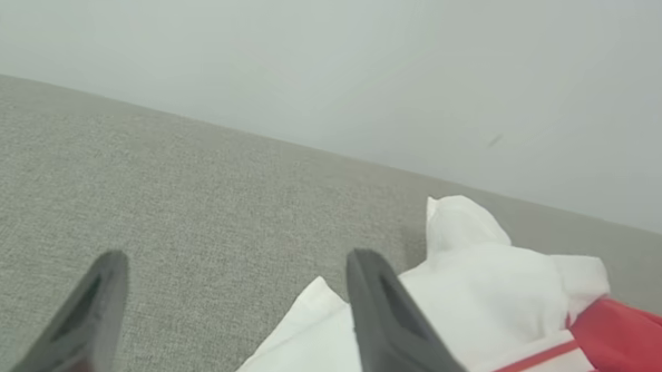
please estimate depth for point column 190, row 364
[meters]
0.216 m
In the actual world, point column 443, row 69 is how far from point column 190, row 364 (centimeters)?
48.1 cm
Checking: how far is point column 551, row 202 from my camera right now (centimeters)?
69.8 cm
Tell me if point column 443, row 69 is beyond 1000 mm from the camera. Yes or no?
no
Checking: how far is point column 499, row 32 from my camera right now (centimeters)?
60.6 cm
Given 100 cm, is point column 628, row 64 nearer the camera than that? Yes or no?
yes
